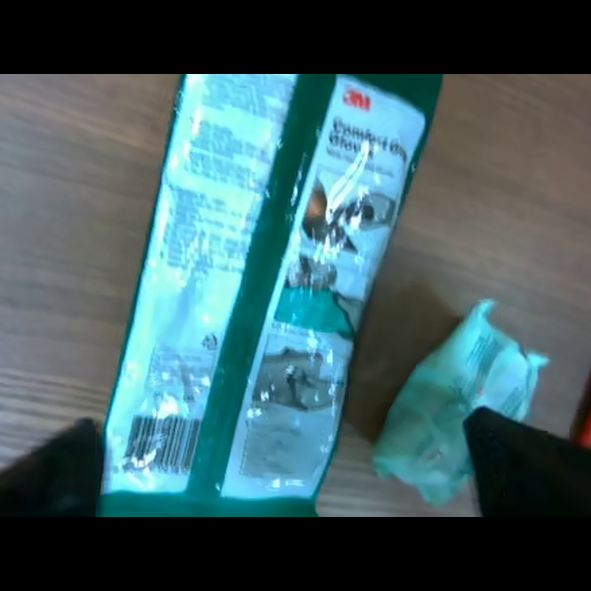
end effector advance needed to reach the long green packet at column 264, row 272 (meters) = 0.142
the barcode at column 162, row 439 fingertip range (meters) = 0.155
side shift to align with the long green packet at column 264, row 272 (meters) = 0.014 to the left
